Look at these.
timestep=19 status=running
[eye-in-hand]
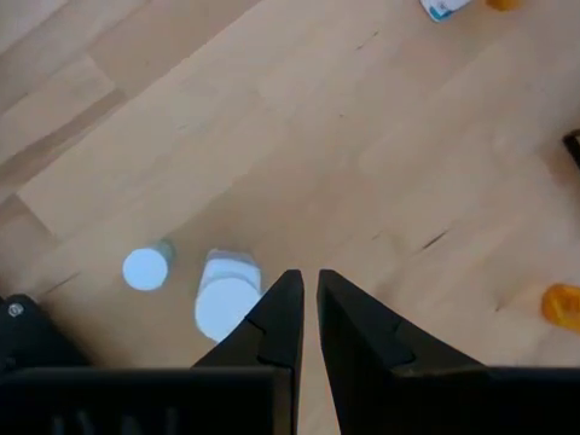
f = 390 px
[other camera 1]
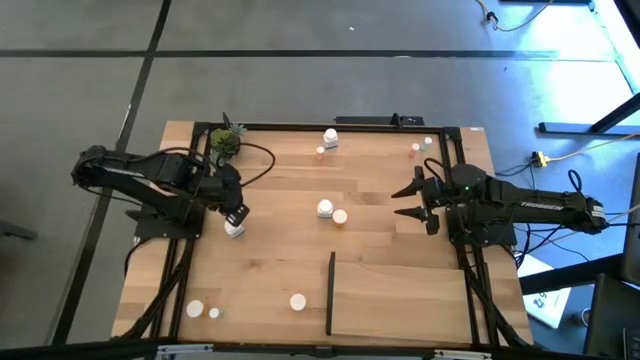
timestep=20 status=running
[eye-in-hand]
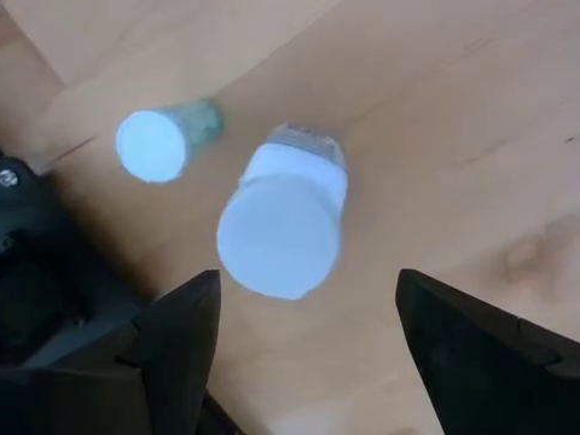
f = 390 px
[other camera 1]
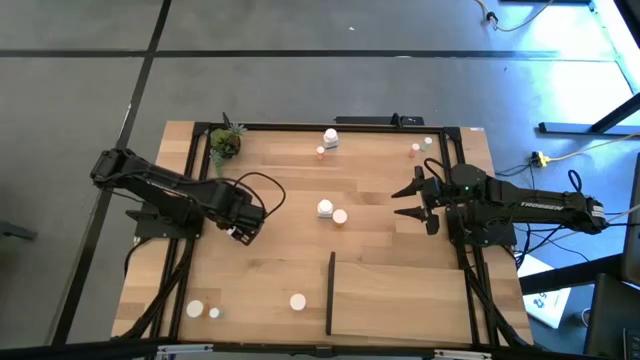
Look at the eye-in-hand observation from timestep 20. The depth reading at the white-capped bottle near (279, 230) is 12.4 cm.
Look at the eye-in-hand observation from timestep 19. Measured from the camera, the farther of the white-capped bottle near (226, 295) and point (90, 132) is point (90, 132).
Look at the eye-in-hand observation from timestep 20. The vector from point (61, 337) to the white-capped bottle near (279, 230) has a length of 17.5 cm.
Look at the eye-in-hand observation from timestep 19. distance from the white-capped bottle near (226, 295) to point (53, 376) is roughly 19.5 cm
